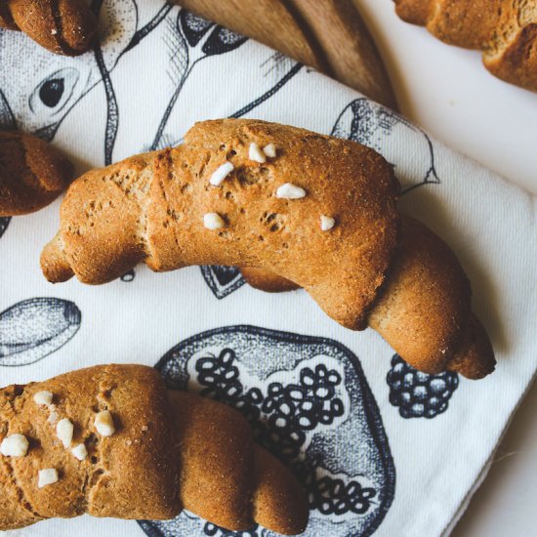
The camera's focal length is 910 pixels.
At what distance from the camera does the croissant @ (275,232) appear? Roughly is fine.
roughly 287 mm
